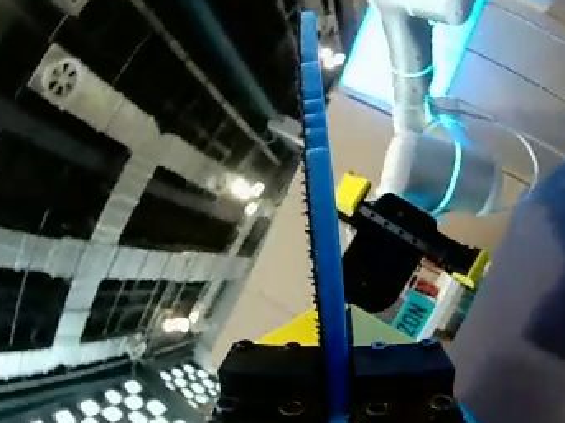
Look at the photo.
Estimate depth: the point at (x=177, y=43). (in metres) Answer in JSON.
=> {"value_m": 4.990}
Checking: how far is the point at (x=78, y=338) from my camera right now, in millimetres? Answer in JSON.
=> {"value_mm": 6183}
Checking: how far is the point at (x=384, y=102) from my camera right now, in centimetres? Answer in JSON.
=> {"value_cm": 210.6}
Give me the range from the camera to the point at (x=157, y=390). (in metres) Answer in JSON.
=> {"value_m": 7.386}
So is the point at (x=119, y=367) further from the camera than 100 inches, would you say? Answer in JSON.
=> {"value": true}
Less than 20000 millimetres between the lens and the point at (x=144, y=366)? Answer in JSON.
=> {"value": true}
